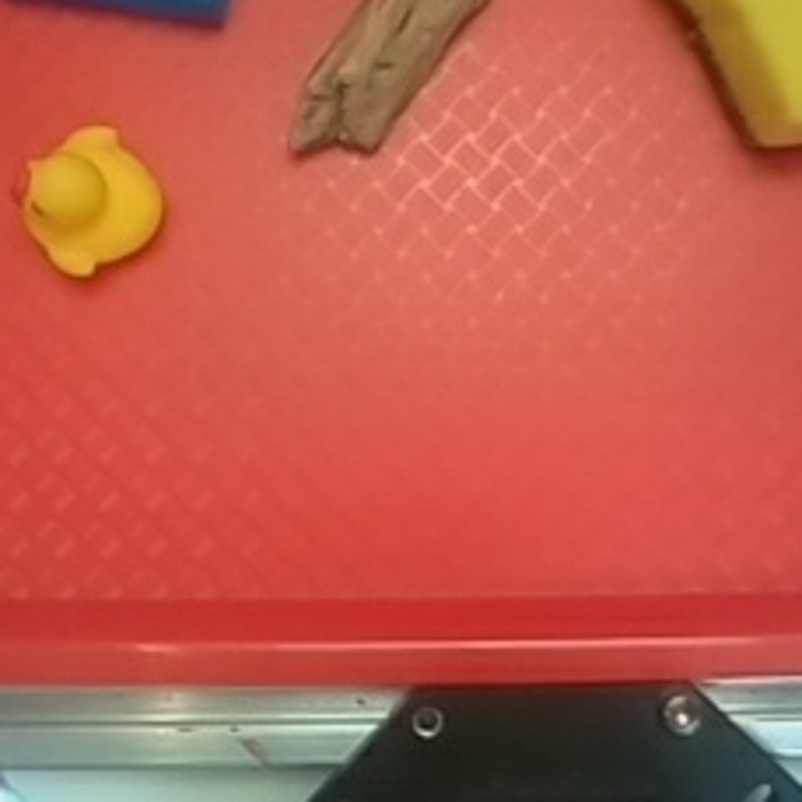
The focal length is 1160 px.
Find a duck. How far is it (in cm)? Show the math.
Pixel: (89, 204)
Edge pixels: (36, 237), (145, 167)
Span in the image = √((145 - 36)² + (237 - 167)²) = 130 px
Actual span ≈ 3.0 cm
Distance from the camera = focal length × actual span / span in the image = 1160 × 3.0 / 130 = 26.8 cm
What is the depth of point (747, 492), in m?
0.284
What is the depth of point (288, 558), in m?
0.280
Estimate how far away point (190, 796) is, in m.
0.282
